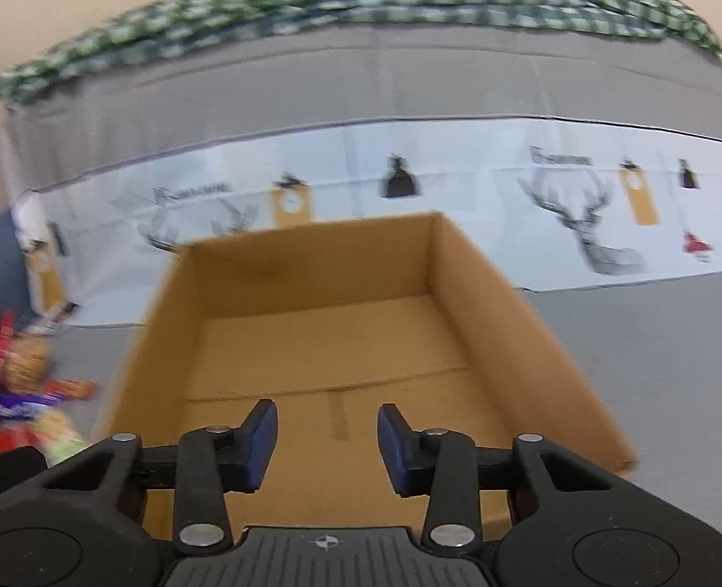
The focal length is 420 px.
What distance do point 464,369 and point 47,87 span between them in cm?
75.5

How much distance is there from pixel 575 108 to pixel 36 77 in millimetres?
921

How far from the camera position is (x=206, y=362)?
400mm

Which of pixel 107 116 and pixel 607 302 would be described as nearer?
pixel 607 302

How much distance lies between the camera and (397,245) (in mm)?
450

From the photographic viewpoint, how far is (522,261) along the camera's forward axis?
592 mm

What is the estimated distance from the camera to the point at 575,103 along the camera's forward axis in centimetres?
63.4

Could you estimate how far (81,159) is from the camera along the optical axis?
56.1 centimetres

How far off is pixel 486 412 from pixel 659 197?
61.2 centimetres

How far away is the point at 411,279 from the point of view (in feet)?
1.56

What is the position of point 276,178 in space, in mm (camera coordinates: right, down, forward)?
(-126, -173, 616)

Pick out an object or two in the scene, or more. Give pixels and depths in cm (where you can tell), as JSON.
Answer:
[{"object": "white deer-print cloth", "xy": [389, 203]}, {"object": "open cardboard box", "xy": [332, 329], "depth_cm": 44.2}, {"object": "green checked cloth", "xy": [332, 5], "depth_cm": 55.3}]

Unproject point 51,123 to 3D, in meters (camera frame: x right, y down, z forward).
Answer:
(-0.509, -0.294, 0.530)

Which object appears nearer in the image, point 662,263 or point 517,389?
point 517,389

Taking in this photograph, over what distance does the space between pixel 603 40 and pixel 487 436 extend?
0.79 meters

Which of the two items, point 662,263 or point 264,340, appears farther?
point 662,263

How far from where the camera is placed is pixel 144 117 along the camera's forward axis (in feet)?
1.86

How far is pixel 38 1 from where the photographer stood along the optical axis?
537 mm
